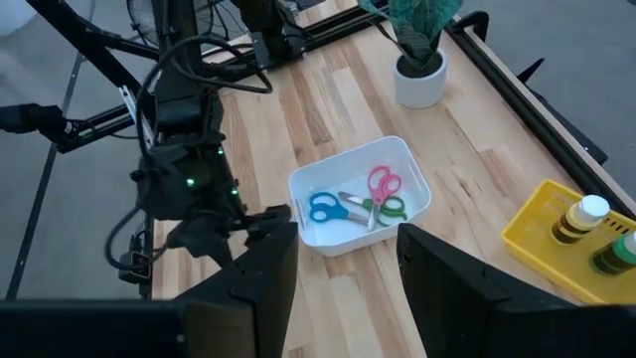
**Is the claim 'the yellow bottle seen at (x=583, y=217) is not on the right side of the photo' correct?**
no

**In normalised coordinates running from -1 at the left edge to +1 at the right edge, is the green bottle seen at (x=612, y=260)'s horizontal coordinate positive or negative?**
positive

